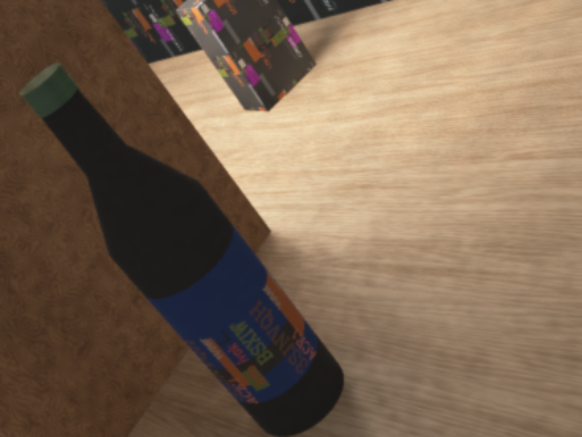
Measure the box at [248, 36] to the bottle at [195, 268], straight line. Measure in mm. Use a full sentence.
The real-world distance between the box at [248, 36] and the bottle at [195, 268] is approximately 576 mm.
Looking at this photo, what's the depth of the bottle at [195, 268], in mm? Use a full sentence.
In this image, the depth of the bottle at [195, 268] is roughly 503 mm.
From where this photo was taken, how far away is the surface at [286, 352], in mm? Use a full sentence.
The depth of the surface at [286, 352] is 551 mm.
